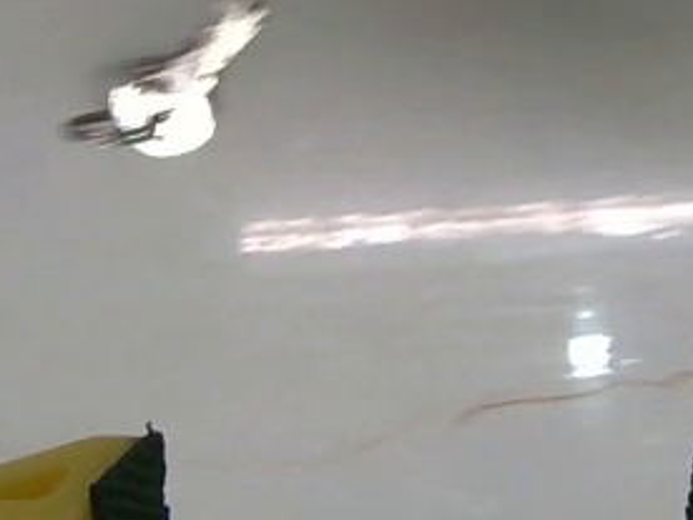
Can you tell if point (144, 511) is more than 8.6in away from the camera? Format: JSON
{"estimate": false}
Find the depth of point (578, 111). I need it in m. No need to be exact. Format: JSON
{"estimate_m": 0.14}
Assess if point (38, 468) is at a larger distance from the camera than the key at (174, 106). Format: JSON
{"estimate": false}
